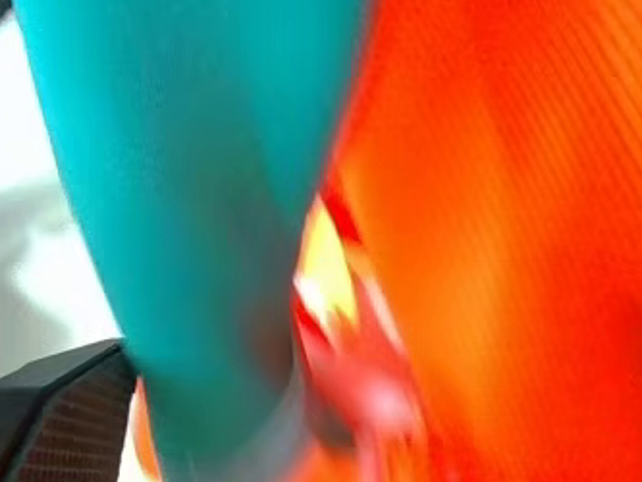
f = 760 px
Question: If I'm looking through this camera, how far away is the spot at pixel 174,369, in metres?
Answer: 0.092m.

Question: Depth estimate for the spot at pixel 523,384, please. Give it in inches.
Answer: 4.6in.

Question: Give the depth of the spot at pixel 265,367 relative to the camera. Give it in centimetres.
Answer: 9.9cm.

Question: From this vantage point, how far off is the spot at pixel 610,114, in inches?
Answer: 3.5in.

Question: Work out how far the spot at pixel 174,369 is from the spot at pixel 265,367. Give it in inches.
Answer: 0.5in.

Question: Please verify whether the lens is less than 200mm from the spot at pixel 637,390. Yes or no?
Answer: Yes.

